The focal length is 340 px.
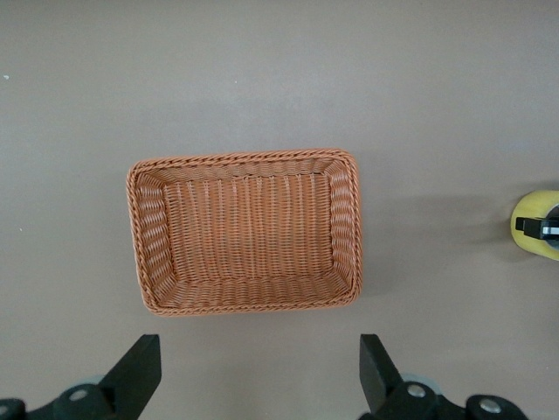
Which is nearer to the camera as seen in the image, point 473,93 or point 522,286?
point 473,93

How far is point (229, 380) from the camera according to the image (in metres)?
0.60

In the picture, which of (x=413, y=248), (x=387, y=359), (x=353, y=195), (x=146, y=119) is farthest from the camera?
(x=413, y=248)

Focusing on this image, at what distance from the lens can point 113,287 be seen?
0.58 metres

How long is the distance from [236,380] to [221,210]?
0.31m

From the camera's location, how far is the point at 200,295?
0.55 m

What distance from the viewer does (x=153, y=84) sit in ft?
1.74

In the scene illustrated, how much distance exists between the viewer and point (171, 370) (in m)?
0.60

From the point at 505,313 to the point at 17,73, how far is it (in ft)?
2.96

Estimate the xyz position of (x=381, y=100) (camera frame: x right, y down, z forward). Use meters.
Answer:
(0.158, -0.181, 0.538)

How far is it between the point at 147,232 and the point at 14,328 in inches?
12.55

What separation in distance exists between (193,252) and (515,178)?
1.813 feet

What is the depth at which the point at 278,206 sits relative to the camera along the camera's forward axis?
1.832 ft

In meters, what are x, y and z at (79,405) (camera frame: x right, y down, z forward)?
(-0.060, 0.056, 0.098)

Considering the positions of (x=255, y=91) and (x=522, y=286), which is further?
(x=522, y=286)

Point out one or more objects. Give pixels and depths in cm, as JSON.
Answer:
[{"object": "tape", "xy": [534, 220], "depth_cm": 51.3}, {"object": "orange-brown basket", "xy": [245, 157], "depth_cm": 49.3}]

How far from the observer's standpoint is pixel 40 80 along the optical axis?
20.67 inches

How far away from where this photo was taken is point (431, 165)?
555mm
